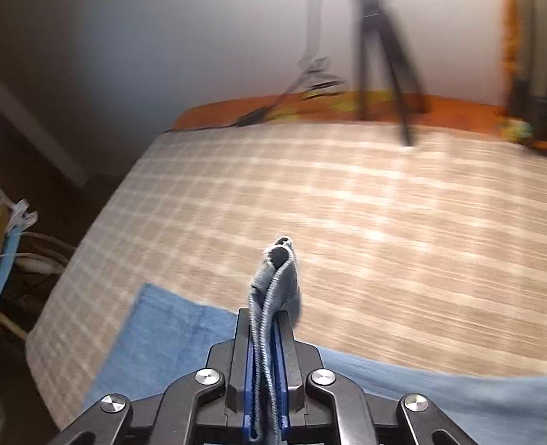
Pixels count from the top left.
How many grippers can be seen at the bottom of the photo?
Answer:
One
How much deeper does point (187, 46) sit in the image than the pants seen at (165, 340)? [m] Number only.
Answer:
0.137
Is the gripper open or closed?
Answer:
Closed, pinching some fabric
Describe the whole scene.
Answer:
A black robot gripper is holding up a fold of blue-grey fabric that lies on a surface covered with a beige and white checked cloth. Behind it are the dark legs of a stand, some cables and a strip of orange along the far edge, against a plain grey wall. The left side is darker, with a few cables and other items beside the surface.
